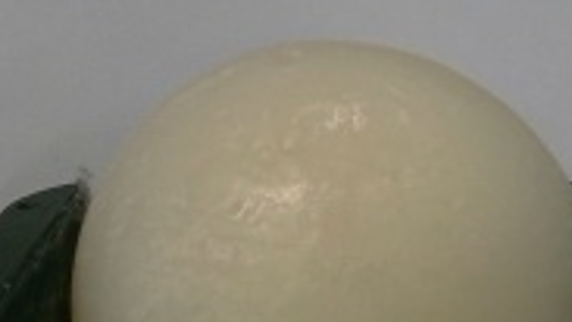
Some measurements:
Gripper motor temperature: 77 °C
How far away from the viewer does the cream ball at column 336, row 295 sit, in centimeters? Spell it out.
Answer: seven centimetres
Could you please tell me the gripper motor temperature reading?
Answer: The gripper motor temperature is 77 °C.
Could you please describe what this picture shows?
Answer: A smooth, rounded, cream-coloured object with a slightly shiny surface sits close to the camera against a plain grey background, with dark gripper parts at the edges.
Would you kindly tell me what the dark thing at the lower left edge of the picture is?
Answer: It appears to be a dark finger of the gripper.
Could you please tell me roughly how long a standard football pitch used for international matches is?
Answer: About 100 to 110 metres.
